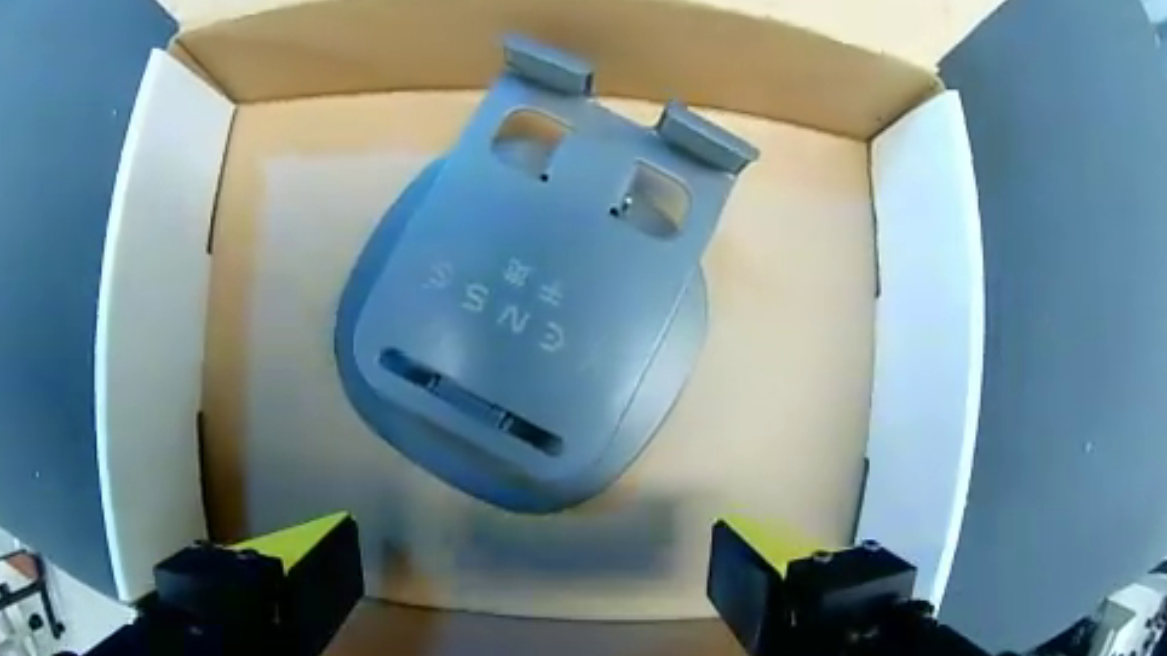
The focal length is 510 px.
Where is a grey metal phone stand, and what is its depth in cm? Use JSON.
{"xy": [521, 342], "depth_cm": 10.0}
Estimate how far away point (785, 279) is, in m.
0.12
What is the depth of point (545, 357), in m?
0.10
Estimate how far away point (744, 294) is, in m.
0.12
